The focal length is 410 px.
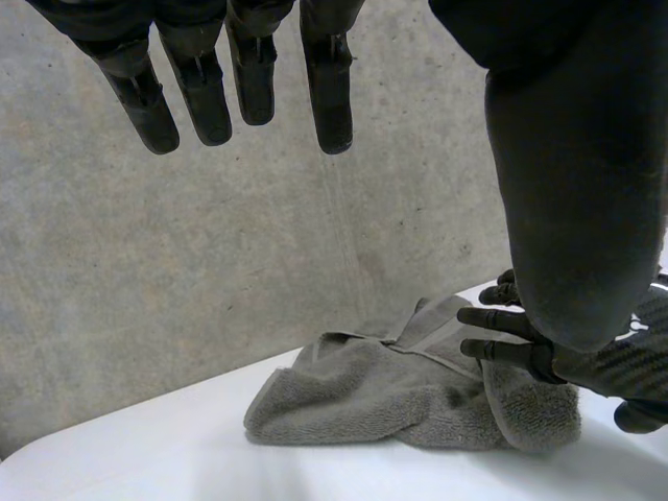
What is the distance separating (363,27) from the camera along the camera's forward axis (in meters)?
0.63

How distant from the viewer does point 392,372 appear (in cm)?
46.1

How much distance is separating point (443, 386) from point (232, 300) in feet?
1.20

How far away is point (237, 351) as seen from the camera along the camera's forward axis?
65.4 centimetres

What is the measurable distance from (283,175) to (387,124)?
19.1 centimetres

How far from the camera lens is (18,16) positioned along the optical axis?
20.02 inches

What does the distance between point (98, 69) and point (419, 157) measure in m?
0.49

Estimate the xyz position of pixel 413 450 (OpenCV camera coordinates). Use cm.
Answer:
(7.5, 18.8, 38.9)

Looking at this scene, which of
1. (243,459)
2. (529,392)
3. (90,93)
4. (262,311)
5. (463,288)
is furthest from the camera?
(463,288)

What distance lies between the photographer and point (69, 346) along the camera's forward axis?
585 millimetres

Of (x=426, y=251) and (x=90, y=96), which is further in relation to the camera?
(x=426, y=251)

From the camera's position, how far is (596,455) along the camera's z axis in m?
0.34

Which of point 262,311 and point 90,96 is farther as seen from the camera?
point 262,311

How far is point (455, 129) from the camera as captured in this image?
2.304 feet

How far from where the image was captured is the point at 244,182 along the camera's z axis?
0.62 meters

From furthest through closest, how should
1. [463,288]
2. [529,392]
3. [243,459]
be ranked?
[463,288] > [243,459] > [529,392]

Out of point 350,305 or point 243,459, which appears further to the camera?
point 350,305

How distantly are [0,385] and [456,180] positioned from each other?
0.77 m

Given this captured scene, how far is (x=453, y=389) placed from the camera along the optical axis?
0.40m

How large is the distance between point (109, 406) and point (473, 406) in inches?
20.97

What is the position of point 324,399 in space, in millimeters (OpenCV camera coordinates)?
(-12, 160, 451)

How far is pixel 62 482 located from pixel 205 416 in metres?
0.17

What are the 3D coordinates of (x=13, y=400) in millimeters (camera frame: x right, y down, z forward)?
(-456, 207, 575)
